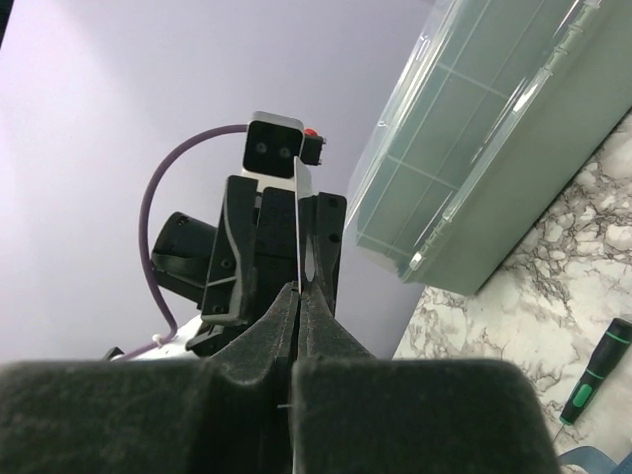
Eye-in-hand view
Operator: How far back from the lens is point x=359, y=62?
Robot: Roughly 28.9 inches
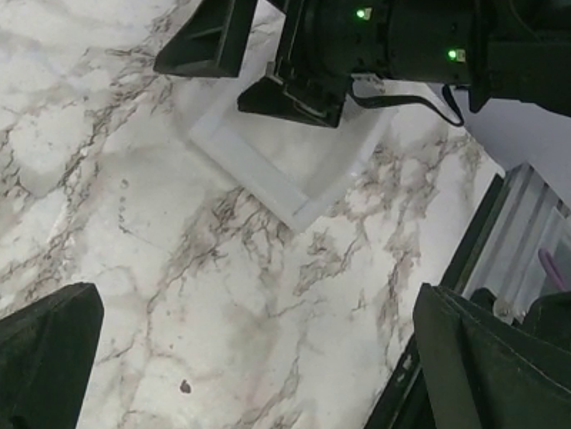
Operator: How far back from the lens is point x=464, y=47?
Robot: Roughly 11.7 inches
